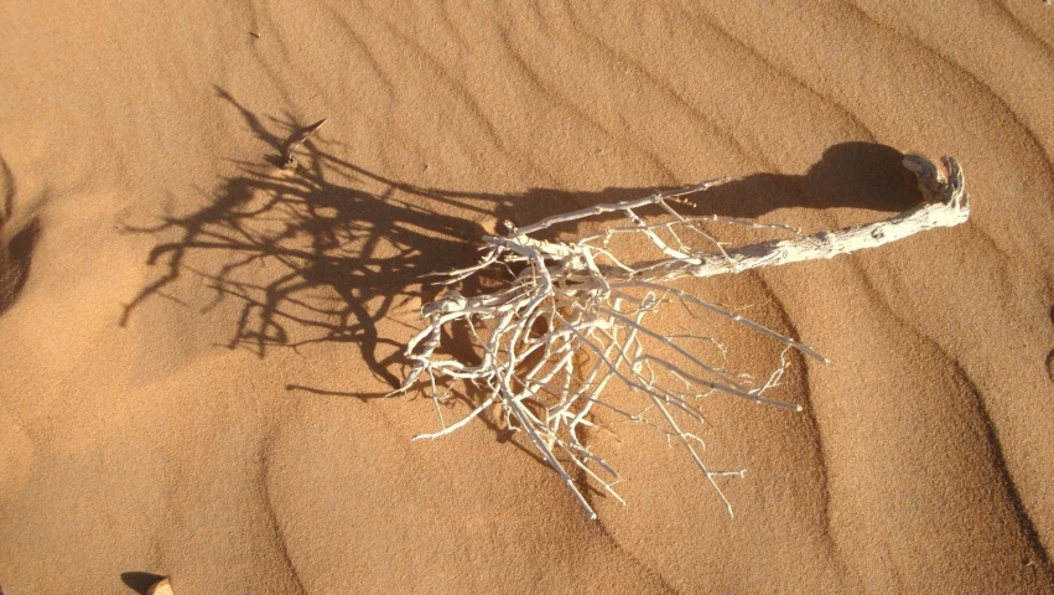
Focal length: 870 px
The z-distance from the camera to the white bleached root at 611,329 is 0.651 metres.
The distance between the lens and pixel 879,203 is 0.693 metres.
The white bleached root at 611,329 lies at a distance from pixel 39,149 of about 0.488 metres.
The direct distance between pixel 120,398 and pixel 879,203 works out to 0.626 metres.
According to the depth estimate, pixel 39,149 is 0.710 metres from the camera.
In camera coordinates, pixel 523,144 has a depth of 0.704 metres.
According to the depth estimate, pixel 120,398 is 0.692 metres from the camera.
